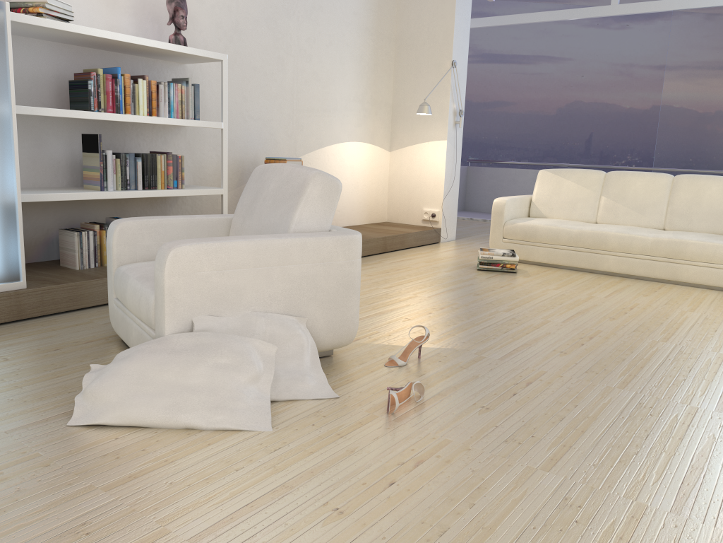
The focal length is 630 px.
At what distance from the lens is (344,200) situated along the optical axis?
645 cm

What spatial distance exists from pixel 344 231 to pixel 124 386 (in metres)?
1.13

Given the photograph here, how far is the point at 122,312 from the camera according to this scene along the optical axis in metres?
2.82

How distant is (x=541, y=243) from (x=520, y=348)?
2616 millimetres

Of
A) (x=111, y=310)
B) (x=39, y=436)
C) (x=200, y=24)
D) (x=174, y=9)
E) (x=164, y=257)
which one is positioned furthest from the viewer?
(x=200, y=24)

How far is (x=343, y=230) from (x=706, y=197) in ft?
12.8

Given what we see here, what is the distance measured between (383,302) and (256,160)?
210cm

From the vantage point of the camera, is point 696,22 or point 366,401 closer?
point 366,401

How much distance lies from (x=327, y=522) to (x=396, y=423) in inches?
25.3

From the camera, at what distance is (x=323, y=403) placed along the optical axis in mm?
2340

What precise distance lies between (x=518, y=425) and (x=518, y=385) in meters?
0.41

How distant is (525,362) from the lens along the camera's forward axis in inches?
115

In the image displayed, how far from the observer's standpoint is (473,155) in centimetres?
1297

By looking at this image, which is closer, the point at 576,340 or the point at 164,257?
the point at 164,257

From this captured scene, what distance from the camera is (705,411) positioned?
2.42 meters

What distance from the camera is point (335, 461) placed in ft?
6.25

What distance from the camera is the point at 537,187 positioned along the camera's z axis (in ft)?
20.1

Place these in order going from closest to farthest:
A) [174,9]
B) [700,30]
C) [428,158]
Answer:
[174,9] → [428,158] → [700,30]

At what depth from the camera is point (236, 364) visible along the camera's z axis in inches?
86.8

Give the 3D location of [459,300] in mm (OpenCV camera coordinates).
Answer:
(639, 192, 4094)

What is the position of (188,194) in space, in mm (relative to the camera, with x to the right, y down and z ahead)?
(-1182, -527, 4269)

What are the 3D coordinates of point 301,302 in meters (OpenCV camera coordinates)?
(-0.25, 0.13, 2.60)

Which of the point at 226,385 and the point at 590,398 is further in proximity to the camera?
the point at 590,398
